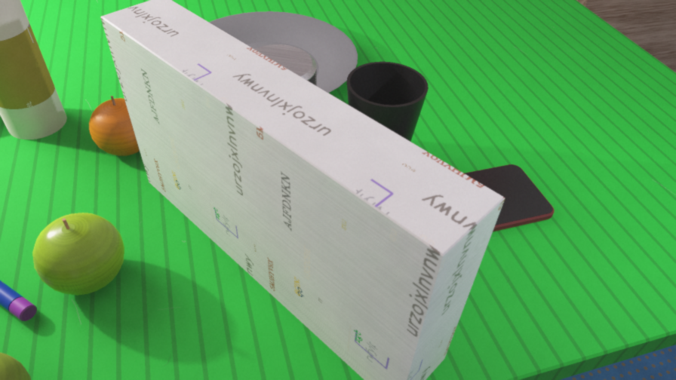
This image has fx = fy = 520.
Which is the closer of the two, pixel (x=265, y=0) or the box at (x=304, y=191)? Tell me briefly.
That would be the box at (x=304, y=191).
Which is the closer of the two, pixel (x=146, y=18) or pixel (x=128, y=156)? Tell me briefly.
That would be pixel (x=146, y=18).
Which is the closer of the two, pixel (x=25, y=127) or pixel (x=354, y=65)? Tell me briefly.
That would be pixel (x=25, y=127).
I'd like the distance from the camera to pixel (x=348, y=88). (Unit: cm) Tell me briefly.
Somewhere near 49 cm.
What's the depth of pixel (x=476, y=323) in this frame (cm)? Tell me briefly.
Looks like 42 cm.
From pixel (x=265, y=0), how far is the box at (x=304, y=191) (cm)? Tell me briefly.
Straight line: 61 cm.
